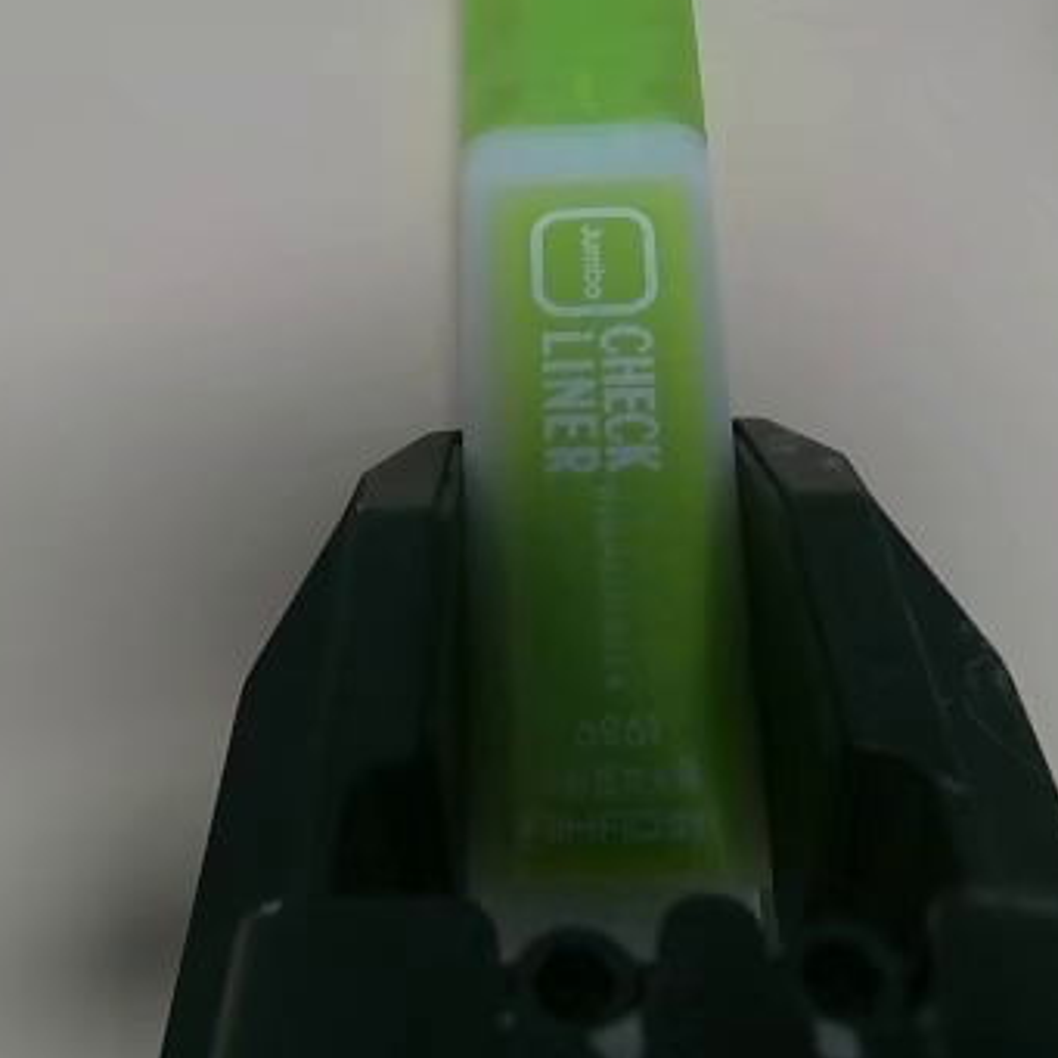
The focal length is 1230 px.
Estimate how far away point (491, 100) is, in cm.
12.4
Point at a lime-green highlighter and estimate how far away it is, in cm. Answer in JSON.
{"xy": [612, 724], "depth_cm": 10.2}
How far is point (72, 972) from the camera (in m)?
0.101
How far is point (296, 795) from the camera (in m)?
0.075
